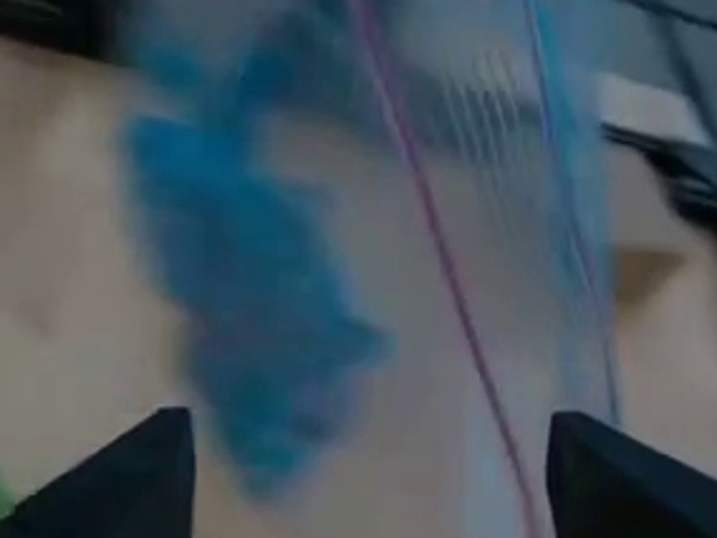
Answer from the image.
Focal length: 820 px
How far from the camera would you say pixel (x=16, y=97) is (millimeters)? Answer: 536 millimeters.
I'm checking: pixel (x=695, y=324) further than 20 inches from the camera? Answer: Yes.
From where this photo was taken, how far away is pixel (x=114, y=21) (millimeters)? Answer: 578 millimeters.
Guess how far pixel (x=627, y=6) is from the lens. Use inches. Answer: 117.2 inches.
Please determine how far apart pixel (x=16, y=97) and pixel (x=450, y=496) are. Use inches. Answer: 14.9 inches.
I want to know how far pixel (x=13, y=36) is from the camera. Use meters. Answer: 0.574 meters.
